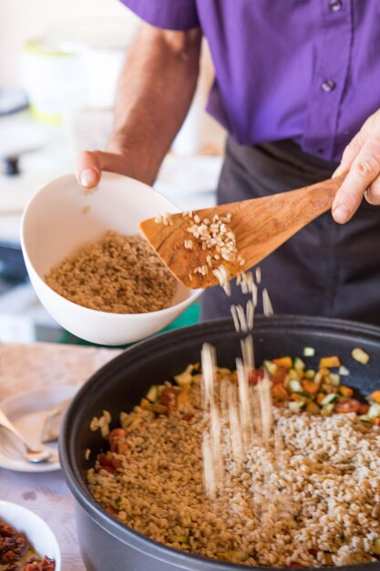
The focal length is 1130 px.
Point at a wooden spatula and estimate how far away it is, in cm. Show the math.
Position in the image: (245, 226)
Edges: (159, 255), (344, 177)
Size in pixels = √((344 − 159)² + (255 − 177)²) = 201 px
True size ≈ 19.9 cm
Distance = focal length × true size / size in pixels = 1130 × 19.9 / 201 = 111.9 cm
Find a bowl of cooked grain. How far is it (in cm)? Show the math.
Position in the image: (99, 260)
Edges: (50, 183), (148, 335)
Size in pixels = √((148 − 50)² + (335 − 183)²) = 181 px
True size ≈ 18.1 cm
Distance = focal length × true size / size in pixels = 1130 × 18.1 / 181 = 113.0 cm
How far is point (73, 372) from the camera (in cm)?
135.7
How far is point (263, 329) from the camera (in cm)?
127.6
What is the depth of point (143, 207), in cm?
117.9
